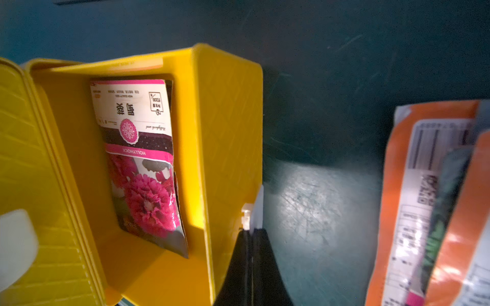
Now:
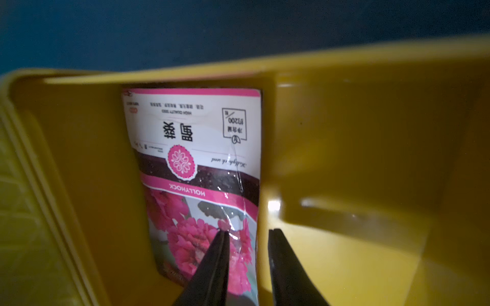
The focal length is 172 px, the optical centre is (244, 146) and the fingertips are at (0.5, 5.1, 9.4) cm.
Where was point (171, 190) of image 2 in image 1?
[124, 153]
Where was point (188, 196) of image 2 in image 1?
[135, 157]
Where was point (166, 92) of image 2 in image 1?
[116, 82]
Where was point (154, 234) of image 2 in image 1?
[115, 193]
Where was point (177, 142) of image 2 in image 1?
[125, 117]
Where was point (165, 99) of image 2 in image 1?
[116, 87]
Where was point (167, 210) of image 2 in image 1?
[122, 170]
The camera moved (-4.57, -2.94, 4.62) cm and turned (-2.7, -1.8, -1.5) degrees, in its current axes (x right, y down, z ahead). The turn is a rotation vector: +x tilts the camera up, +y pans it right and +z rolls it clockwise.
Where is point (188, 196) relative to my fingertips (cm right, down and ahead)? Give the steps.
In image 1: (135, 157)
Lens distortion: small
With the camera's turn undone = (135, 157) rotated by (2.7, 1.8, 1.5) degrees = (142, 146)
Parallax in y = 146 - 196 = -50 px
Pixels from centre = 146 - 146 = 0 px
Depth = (focal length · move down - pixels from centre · move ahead) / parallax = (172 · (-2.94) - 0 · 4.62) / (-50) = (-505.68 - 0) / (-50) = -505.68 / (-50) = 10.1 cm
Right of the camera = (x - centre x) · depth / focal length = (188 - 244) · 10.1 / 172 = -3.3 cm
Down from the camera = (y - centre y) · depth / focal length = (196 - 146) · 10.1 / 172 = 2.9 cm
Offset = (right, down, depth) - fingertips = (-3.3, 2.9, 10.1) - (0.5, 5.1, 9.4) = (-3.8, -2.2, 0.7) cm
Is that point where the fingertips would close? no
